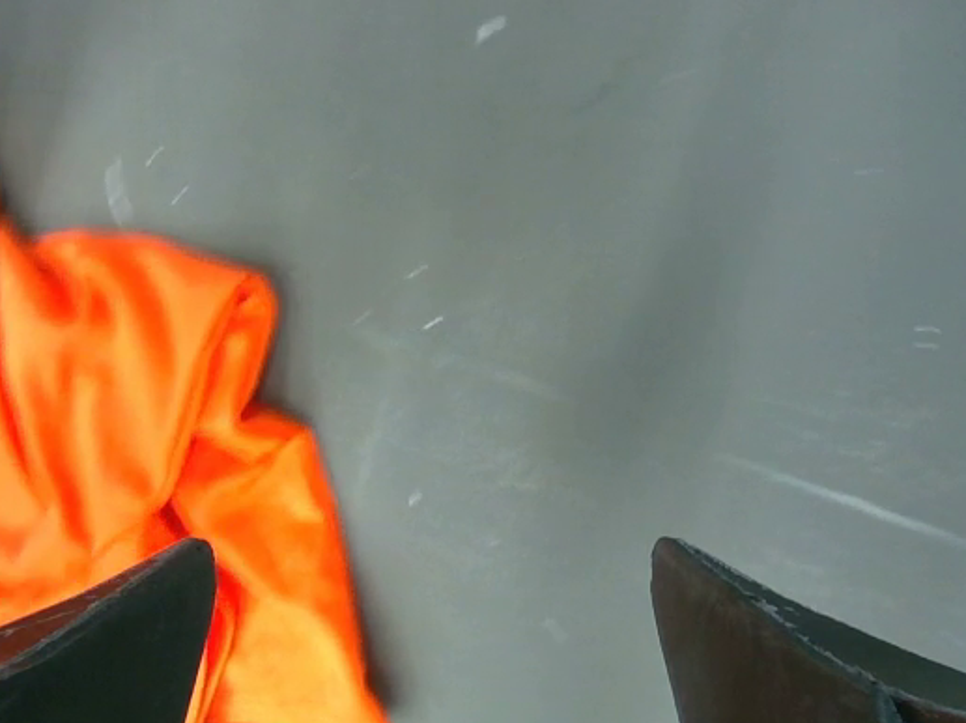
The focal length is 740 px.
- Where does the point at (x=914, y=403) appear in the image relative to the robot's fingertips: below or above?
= above
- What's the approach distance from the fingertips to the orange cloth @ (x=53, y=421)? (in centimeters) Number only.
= 15.0
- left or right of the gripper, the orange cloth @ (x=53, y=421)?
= left
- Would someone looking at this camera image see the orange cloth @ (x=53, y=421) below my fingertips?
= no
